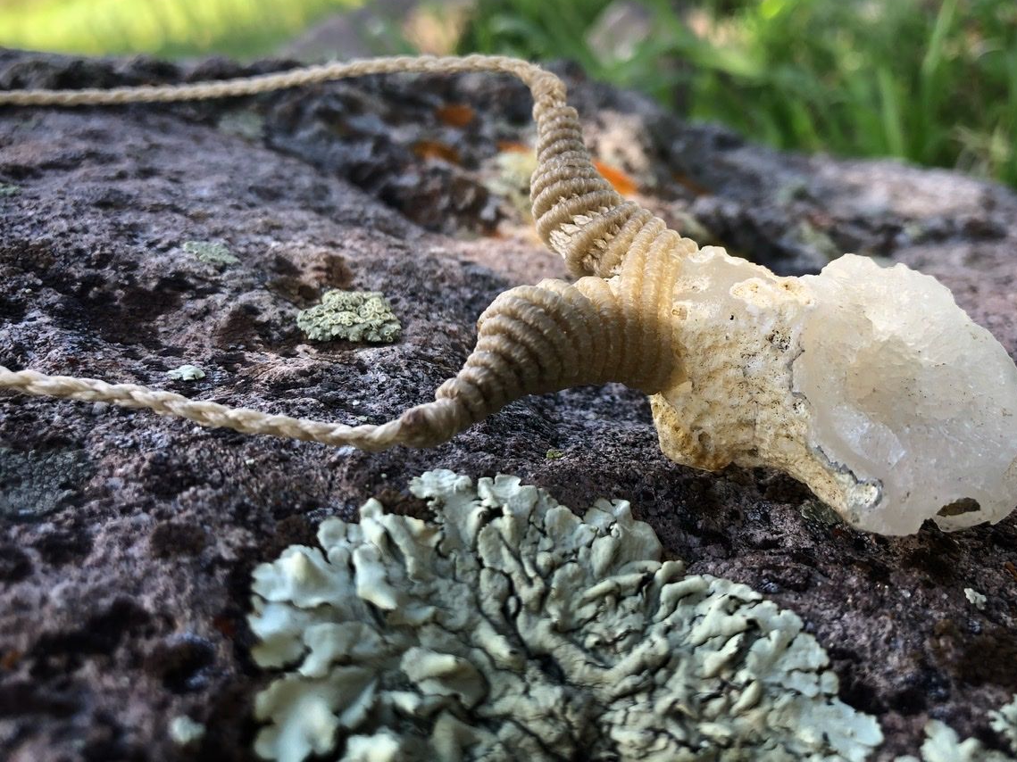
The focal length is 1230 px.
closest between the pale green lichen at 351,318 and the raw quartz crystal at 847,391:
The raw quartz crystal.
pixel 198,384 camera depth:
13.3 cm.
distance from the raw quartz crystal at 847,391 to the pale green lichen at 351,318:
6.0 cm.
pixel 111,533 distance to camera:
11.2 cm.
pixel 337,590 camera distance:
11.0 cm.
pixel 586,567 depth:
11.8 cm.
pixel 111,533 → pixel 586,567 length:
4.4 cm.
